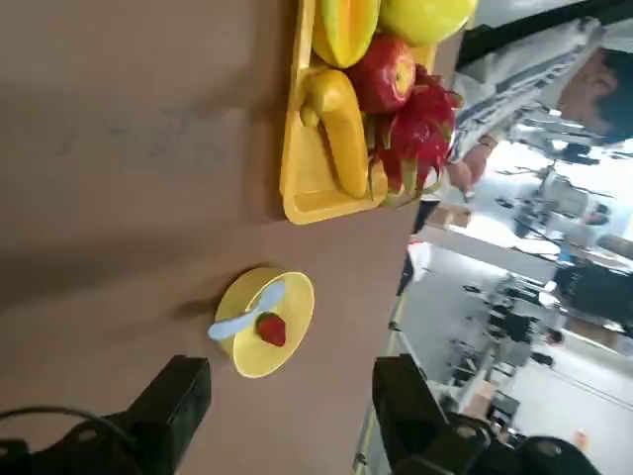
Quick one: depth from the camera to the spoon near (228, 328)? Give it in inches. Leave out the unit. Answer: 12.6
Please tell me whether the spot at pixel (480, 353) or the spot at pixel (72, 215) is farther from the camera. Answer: spot at pixel (480, 353)
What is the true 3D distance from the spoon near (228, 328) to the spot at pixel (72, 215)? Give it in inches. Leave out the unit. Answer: 5.7
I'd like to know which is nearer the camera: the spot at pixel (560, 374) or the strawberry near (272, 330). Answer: strawberry near (272, 330)
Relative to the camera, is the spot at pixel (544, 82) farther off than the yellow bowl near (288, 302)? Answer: yes
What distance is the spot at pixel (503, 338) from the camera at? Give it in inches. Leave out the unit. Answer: 204.8
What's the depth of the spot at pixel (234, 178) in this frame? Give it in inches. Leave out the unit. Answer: 14.0
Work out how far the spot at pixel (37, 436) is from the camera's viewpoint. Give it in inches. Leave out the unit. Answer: 11.2
